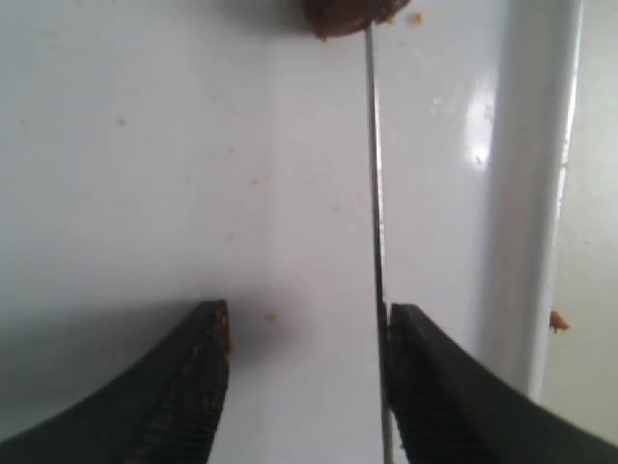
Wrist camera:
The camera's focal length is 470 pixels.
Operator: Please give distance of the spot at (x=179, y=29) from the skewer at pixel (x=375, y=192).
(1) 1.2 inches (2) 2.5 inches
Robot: 2
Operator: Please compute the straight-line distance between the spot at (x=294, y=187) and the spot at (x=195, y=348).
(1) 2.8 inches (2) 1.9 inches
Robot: 2
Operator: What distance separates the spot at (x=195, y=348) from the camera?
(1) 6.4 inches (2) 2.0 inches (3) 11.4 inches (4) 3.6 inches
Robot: 4
